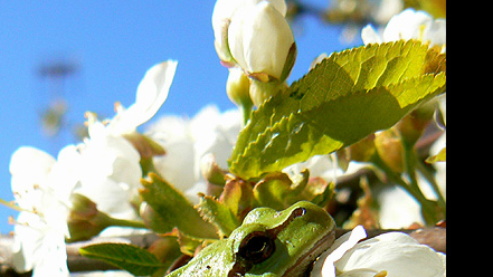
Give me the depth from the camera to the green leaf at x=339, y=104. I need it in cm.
13.3 cm
